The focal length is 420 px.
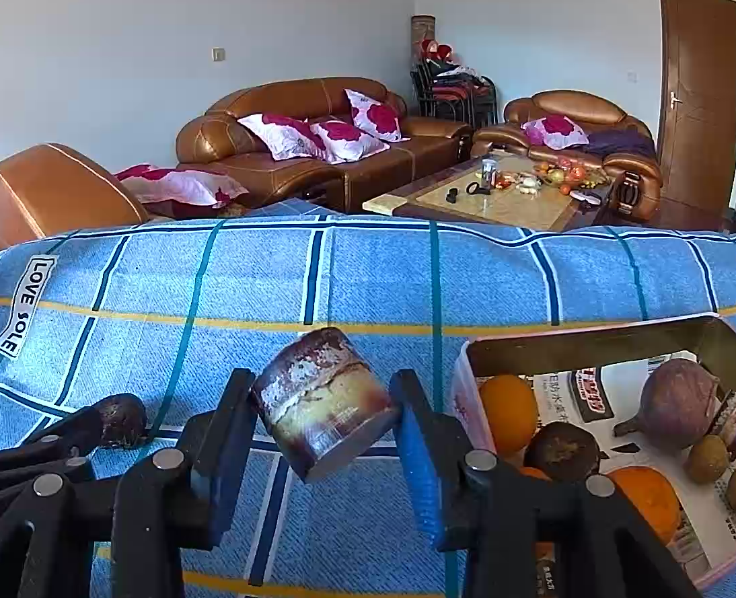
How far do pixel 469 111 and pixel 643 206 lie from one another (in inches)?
67.69

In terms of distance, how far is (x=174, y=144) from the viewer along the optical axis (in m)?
2.13

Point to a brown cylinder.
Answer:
(324, 402)

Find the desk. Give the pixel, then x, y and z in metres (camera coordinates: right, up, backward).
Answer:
(484, 281), at (0.075, 0.010, -0.259)

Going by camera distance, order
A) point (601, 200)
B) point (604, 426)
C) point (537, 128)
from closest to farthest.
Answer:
1. point (604, 426)
2. point (601, 200)
3. point (537, 128)

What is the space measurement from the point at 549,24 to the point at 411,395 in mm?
4254

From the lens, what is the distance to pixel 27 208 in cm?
73.5

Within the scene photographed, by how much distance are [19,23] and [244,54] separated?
4.904 ft

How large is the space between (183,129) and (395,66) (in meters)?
2.35

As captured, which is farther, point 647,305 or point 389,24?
point 389,24

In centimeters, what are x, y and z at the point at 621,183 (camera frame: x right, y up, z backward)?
(182.5, 76.9, -246.2)

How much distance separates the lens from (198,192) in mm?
1223

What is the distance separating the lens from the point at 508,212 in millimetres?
1395

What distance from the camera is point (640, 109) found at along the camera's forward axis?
2.91m

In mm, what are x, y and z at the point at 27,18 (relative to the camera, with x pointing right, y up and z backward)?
(-1619, 1362, -1131)

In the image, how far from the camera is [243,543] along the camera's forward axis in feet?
0.49

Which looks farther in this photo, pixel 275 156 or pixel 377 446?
pixel 275 156

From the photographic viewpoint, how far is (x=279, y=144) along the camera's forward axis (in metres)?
1.99

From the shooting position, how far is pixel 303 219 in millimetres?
292
